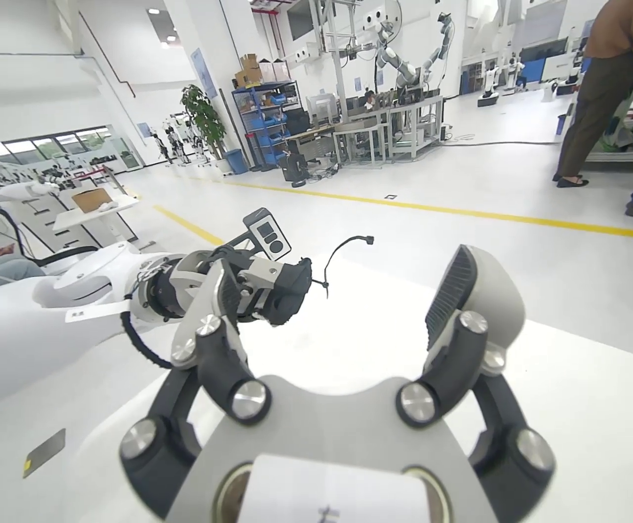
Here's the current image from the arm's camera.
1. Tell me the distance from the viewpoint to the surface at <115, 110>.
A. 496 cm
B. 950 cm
A
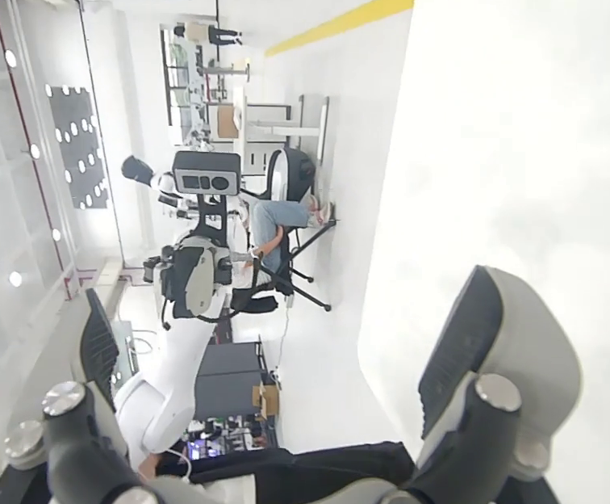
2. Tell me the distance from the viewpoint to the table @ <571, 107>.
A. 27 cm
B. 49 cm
A
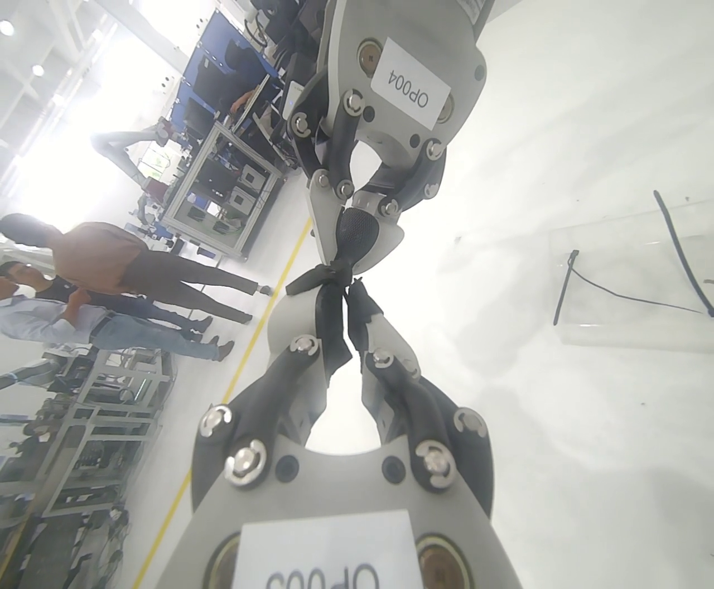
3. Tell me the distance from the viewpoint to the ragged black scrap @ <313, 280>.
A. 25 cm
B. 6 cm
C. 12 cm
C
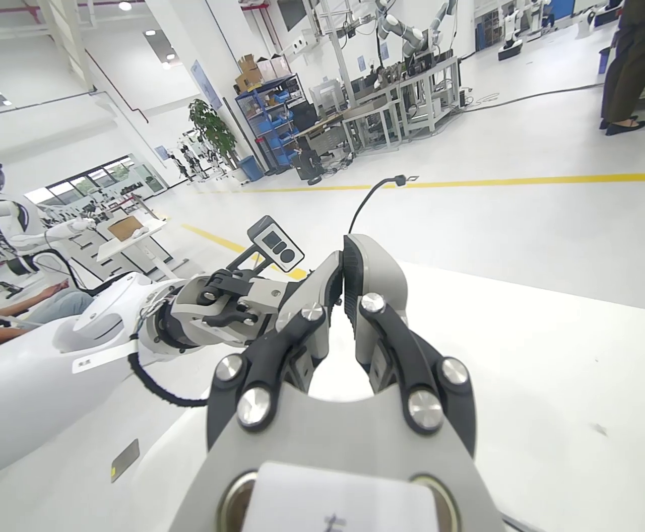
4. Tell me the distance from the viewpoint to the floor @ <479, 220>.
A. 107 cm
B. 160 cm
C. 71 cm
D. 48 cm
B
